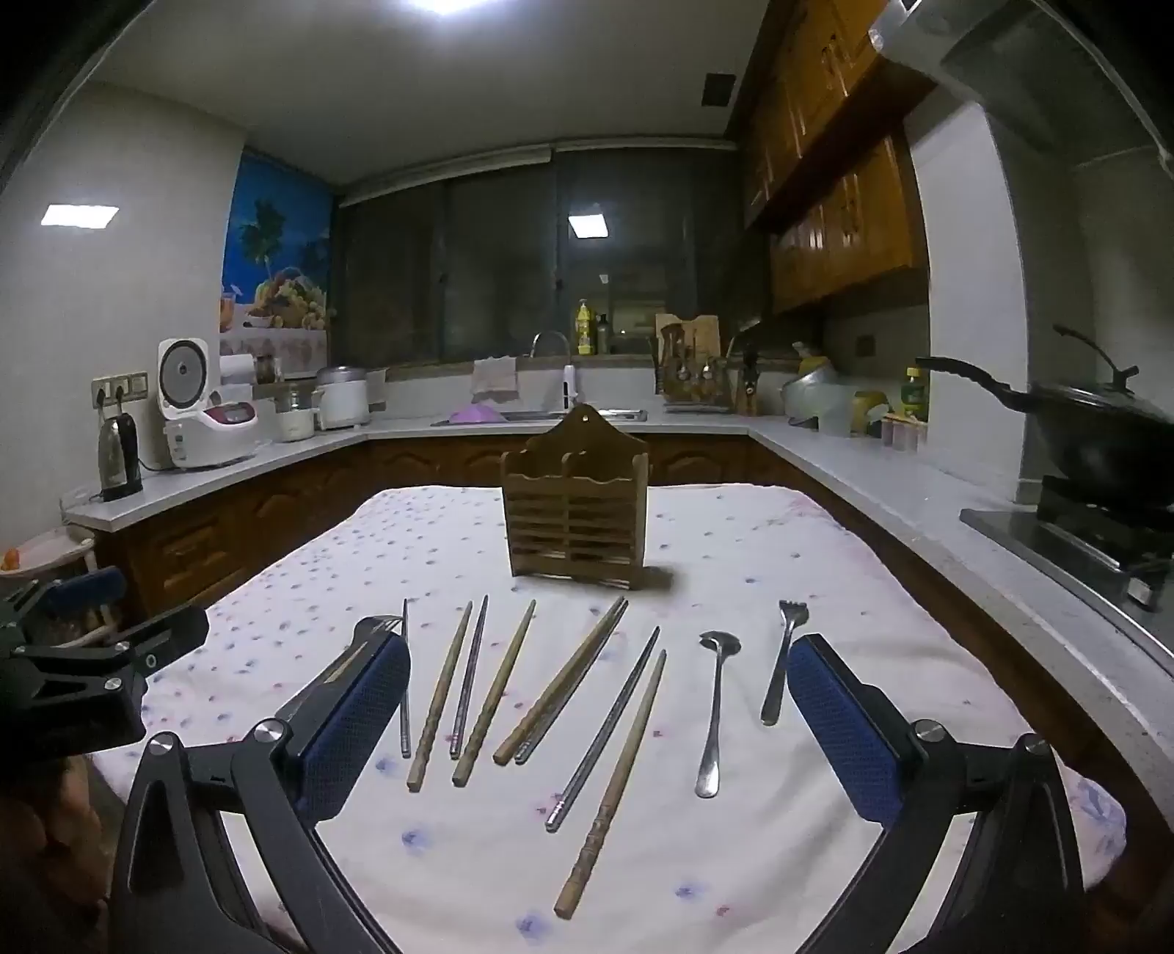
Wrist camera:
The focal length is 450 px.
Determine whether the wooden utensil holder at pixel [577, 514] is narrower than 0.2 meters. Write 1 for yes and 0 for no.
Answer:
1
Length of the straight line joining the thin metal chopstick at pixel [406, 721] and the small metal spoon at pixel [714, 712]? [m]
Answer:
Going straight from the thin metal chopstick at pixel [406, 721] to the small metal spoon at pixel [714, 712] covers 0.211 meters.
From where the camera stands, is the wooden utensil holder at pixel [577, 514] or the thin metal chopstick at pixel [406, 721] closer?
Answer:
For the wooden utensil holder at pixel [577, 514] versus the thin metal chopstick at pixel [406, 721], closer to the camera is the thin metal chopstick.
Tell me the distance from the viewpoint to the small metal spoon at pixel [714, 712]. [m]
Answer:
From where the picture was taken, the small metal spoon at pixel [714, 712] is about 0.278 meters away.
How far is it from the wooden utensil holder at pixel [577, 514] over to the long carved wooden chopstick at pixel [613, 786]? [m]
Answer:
In the real scene, the wooden utensil holder at pixel [577, 514] and the long carved wooden chopstick at pixel [613, 786] are separated by 0.285 meters, point to point.
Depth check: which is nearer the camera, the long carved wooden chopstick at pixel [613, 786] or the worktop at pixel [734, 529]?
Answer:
Of the two, the long carved wooden chopstick at pixel [613, 786] and the worktop at pixel [734, 529], the one nearest the camera is the long carved wooden chopstick.
